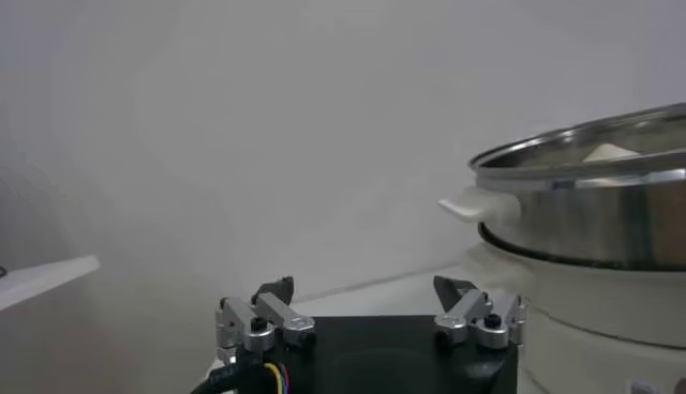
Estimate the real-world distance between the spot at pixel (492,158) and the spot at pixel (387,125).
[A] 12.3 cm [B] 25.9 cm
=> [B]
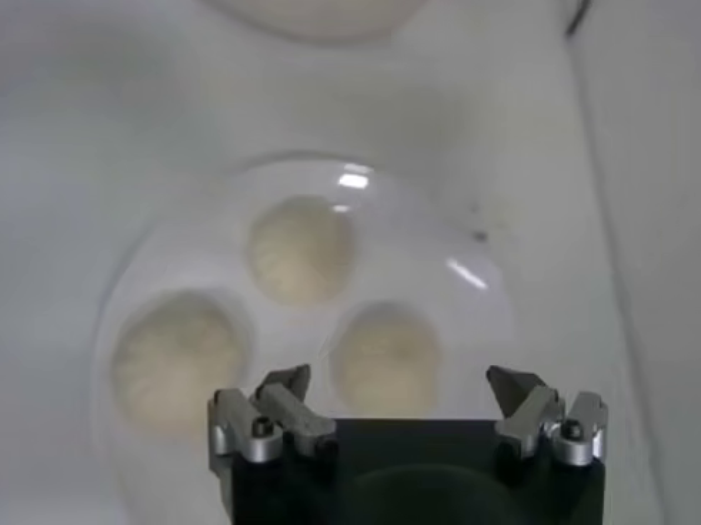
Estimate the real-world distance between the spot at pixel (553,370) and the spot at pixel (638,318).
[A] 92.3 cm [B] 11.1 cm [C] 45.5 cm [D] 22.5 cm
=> [B]
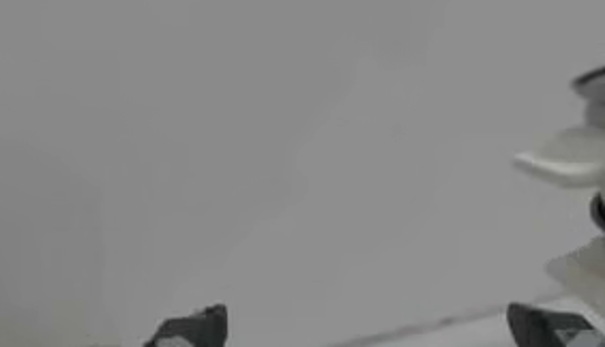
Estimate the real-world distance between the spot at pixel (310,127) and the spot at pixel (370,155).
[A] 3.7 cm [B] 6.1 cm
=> [B]
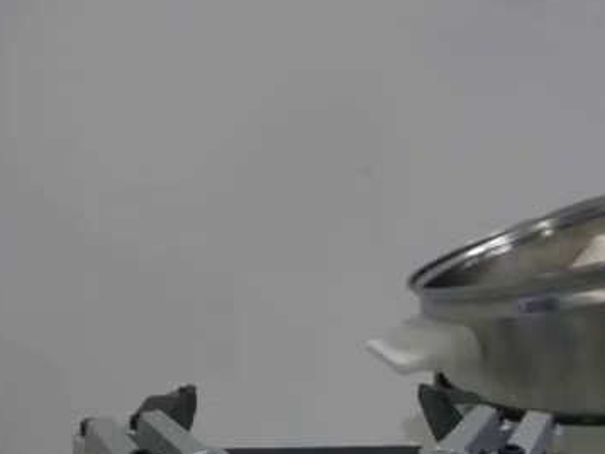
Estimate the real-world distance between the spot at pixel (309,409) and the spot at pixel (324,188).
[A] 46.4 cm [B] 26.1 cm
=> [B]
